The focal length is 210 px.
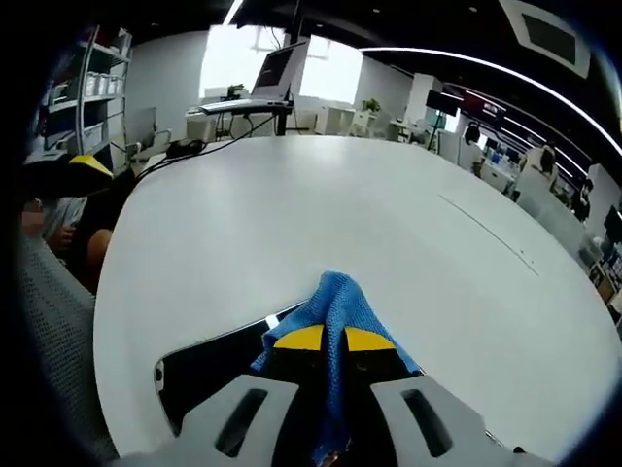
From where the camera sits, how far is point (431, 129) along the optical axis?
3.219 meters

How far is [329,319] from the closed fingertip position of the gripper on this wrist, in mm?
21

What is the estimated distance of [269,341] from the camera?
10.8cm

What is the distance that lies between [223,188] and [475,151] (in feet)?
7.881

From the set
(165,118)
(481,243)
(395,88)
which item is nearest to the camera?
(481,243)

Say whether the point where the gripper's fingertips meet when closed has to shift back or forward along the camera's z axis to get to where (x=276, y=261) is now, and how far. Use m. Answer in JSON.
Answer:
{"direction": "forward", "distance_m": 0.052}

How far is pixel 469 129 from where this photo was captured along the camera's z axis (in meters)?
1.693

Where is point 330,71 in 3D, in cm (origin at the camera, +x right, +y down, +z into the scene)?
(22.7, -412.0, 389.7)

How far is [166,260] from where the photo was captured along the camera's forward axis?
0.154 meters

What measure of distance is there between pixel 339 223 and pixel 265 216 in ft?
0.287

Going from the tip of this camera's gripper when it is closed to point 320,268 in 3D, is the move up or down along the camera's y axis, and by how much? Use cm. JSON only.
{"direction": "up", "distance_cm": 2.7}

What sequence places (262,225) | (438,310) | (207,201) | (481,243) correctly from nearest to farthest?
(438,310)
(262,225)
(207,201)
(481,243)

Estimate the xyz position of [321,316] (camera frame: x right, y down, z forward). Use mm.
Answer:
(0, 49, 118)

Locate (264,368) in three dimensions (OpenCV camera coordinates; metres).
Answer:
(-0.023, 0.052, 0.067)

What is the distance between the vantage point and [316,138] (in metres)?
0.635

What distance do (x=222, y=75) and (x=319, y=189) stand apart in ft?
14.712

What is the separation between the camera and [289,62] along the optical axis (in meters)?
0.527

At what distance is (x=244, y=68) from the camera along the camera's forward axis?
289.6 centimetres

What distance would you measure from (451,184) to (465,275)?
16.55 inches

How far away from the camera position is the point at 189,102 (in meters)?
2.775

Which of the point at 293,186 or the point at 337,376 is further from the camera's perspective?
the point at 293,186

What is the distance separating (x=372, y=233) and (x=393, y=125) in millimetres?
4088

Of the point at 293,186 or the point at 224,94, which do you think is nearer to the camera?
the point at 293,186

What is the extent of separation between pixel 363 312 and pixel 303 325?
0.124 feet

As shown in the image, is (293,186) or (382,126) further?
(382,126)

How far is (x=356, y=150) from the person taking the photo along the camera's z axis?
0.582 metres

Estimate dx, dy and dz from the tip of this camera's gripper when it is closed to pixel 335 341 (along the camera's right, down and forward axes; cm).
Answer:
(-0.4, 0.0, -3.2)
